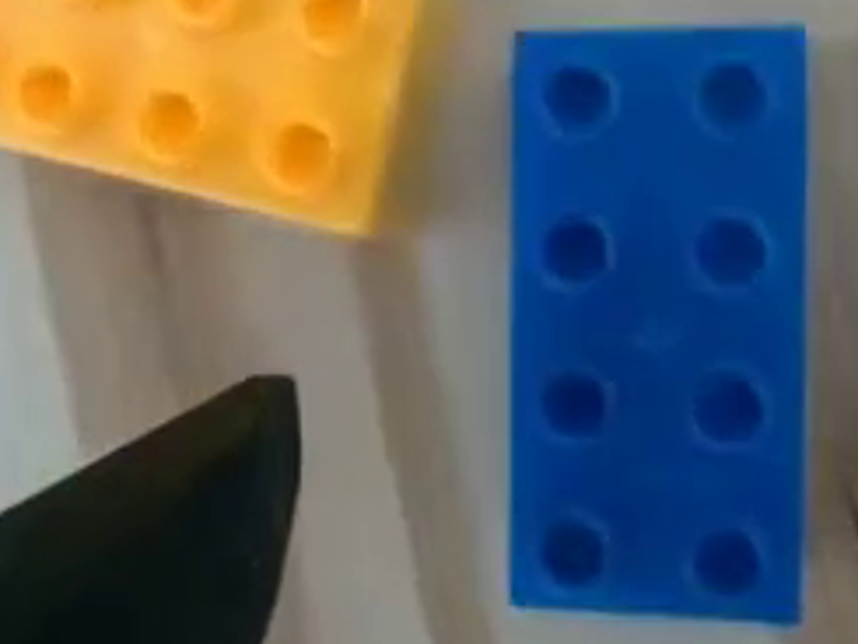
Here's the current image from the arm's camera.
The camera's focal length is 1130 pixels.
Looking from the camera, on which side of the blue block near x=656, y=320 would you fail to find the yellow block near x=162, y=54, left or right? right
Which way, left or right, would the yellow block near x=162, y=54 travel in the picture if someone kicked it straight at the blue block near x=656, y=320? right
